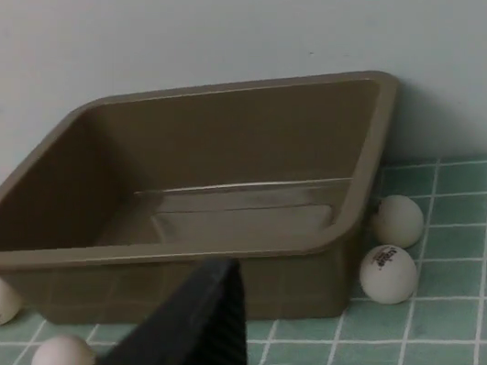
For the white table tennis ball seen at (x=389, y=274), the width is 3.9cm.
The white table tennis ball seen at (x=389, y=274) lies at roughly 56.0cm from the camera.
